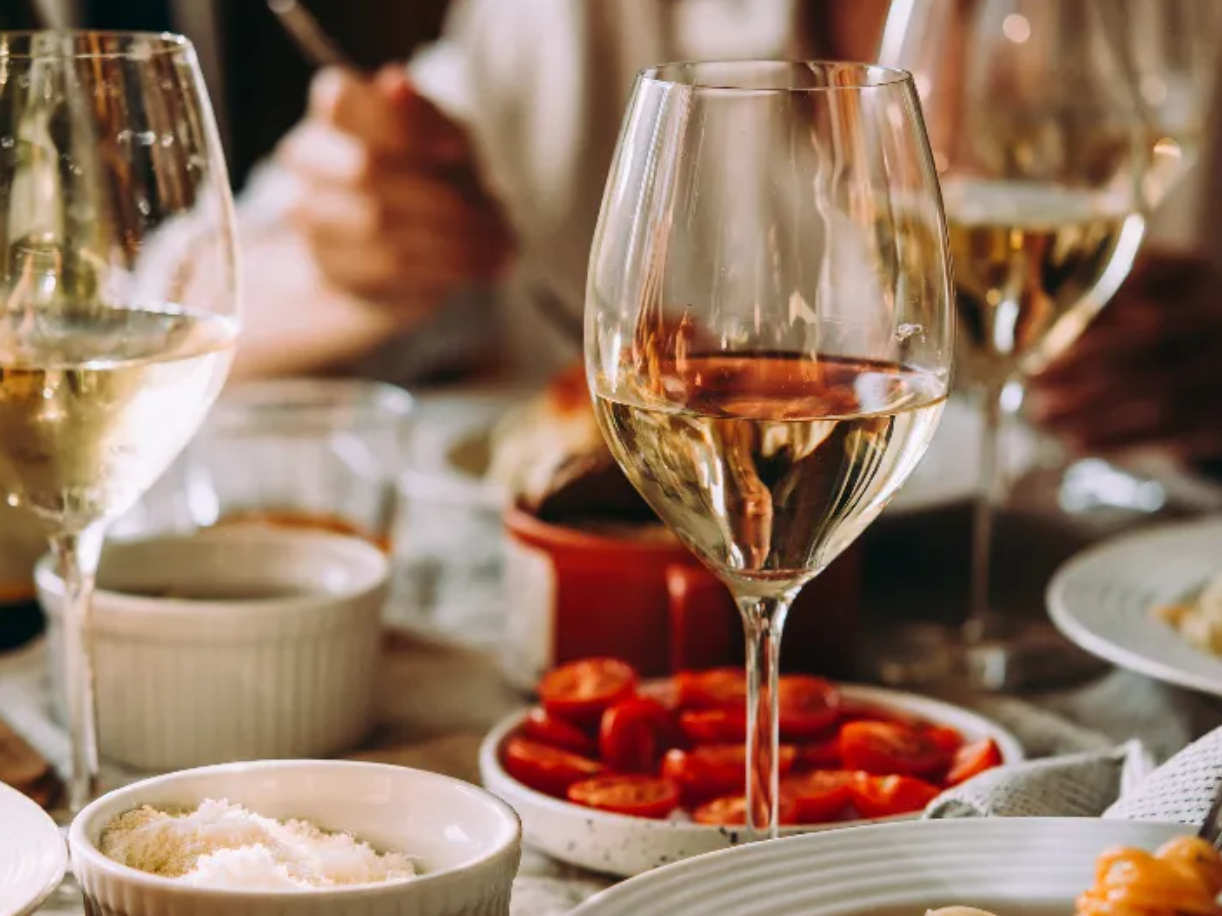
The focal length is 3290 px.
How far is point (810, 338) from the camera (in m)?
0.75
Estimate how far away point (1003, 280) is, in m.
1.05
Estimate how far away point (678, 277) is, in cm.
74.5
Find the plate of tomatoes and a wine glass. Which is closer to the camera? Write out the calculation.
Plate of tomatoes: at (694, 750), depth ≈ 86.7 cm
Wine glass: at (1024, 185), depth ≈ 106.7 cm
Depths: 86.7 < 106.7
Closer: plate of tomatoes
